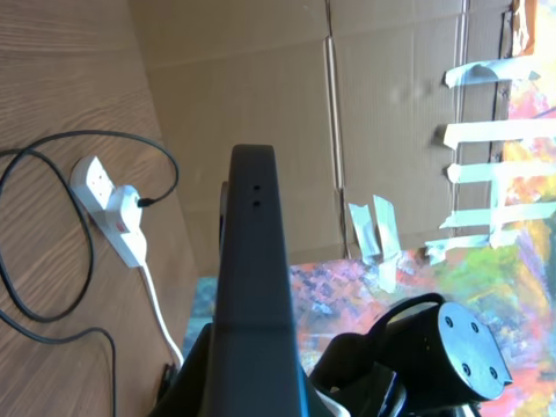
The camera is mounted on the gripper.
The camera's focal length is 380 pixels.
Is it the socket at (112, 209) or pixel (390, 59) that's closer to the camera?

the socket at (112, 209)

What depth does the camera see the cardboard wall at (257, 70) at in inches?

35 in

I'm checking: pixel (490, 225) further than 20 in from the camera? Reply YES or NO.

YES

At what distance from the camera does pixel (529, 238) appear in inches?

45 in

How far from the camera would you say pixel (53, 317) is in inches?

15 in

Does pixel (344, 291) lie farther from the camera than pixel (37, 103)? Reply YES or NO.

YES

